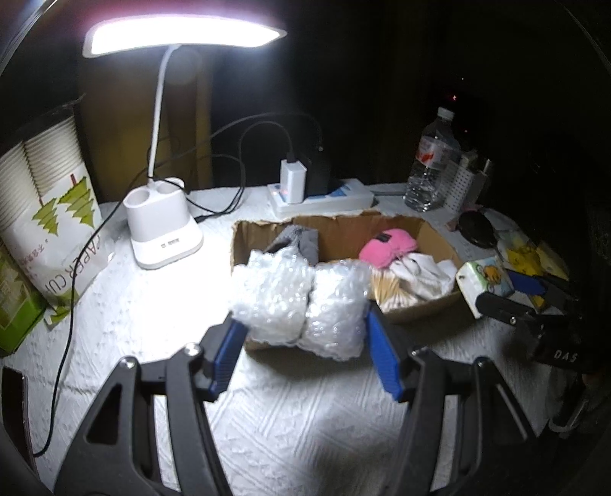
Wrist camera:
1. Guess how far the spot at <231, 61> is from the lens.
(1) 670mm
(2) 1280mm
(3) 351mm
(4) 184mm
3
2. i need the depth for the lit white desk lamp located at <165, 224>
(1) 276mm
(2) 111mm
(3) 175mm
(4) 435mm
1
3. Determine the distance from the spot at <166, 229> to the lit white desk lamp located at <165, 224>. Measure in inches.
0.3in
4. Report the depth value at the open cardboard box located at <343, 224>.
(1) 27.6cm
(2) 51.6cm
1
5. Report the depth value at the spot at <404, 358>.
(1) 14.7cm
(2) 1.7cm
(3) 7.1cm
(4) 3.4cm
3
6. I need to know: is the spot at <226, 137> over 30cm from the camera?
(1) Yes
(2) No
1
